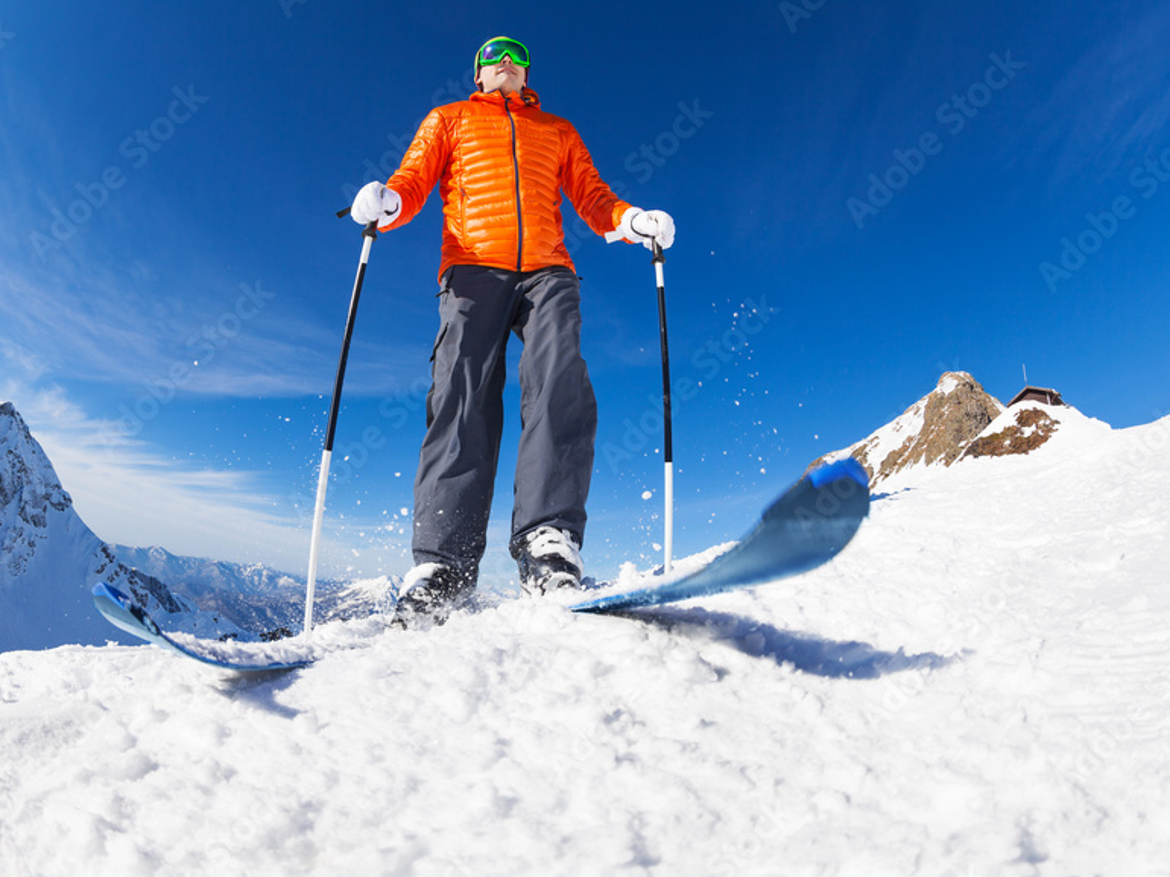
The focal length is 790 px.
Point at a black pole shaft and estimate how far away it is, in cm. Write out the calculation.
Position in the image: (345, 341)
Edges: (327, 447), (373, 222)
Size in pixels = √((373 − 327)² + (447 − 222)²) = 230 px
Real size ≈ 69.1 cm
Depth = focal length × real size ÷ size in pixels = 790 × 69.1 ÷ 230 = 237.3 cm
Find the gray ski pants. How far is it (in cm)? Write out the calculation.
Position in the image: (480, 414)
Edges: (474, 578), (526, 274)
Size in pixels = √((526 − 474)² + (578 − 274)²) = 308 px
Real size ≈ 83.0 cm
Depth = focal length × real size ÷ size in pixels = 790 × 83.0 ÷ 308 = 212.9 cm
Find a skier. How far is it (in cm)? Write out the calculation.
Position in the image: (474, 329)
Edges: (442, 620), (511, 41)
Size in pixels = √((511 − 442)² + (620 − 41)²) = 583 px
Real size ≈ 163.7 cm
Depth = focal length × real size ÷ size in pixels = 790 × 163.7 ÷ 583 = 221.8 cm
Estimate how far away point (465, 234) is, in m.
2.316
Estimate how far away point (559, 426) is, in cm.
204.4
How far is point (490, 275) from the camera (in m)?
2.240
